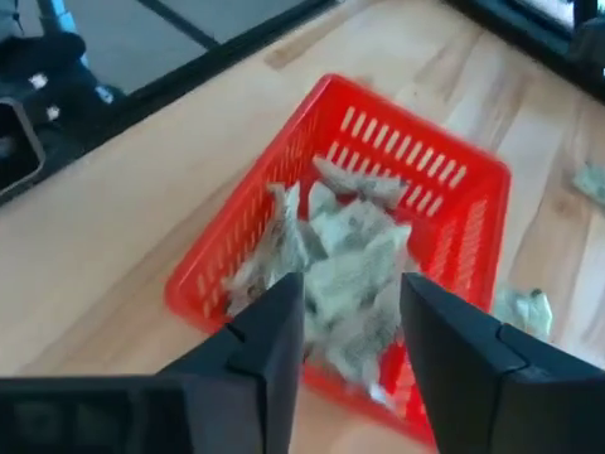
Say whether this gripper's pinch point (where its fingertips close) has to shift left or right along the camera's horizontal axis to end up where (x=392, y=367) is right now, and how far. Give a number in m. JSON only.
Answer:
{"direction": "right", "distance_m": 0.027}

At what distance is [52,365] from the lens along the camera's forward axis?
16.8 centimetres

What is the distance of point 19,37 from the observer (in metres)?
0.47

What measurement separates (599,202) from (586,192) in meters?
0.01

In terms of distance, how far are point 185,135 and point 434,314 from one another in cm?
20.1

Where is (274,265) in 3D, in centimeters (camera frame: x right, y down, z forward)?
(-1.3, 1.8, 19.4)

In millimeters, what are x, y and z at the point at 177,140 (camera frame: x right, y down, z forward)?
(-72, -50, 242)

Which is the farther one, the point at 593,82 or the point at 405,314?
the point at 593,82

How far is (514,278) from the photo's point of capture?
0.25 meters

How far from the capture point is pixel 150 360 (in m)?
0.18

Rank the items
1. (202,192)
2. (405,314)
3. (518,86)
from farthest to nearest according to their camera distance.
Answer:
(518,86) > (202,192) > (405,314)

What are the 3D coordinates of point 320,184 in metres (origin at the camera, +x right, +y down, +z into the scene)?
(0.010, -0.023, 0.221)

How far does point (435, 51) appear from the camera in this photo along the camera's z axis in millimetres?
367

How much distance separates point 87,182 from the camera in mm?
214

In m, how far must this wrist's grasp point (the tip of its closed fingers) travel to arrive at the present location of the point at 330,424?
0.10

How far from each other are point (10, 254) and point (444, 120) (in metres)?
0.29

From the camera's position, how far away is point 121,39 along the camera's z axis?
146.3cm

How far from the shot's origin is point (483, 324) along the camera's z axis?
0.07 metres

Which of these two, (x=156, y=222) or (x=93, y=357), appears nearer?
(x=93, y=357)

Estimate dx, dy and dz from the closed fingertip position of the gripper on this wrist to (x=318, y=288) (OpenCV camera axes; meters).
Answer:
(-0.008, 0.010, 0.082)

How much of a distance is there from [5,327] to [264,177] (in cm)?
12.1

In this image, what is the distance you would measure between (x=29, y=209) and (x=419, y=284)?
0.19m

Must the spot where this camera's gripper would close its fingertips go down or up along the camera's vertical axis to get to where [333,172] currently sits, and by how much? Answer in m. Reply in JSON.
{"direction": "up", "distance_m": 0.050}

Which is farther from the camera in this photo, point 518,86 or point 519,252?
point 518,86

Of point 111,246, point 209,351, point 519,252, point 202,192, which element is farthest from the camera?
point 519,252

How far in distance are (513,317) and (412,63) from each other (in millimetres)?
227

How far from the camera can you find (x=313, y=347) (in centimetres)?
18.3
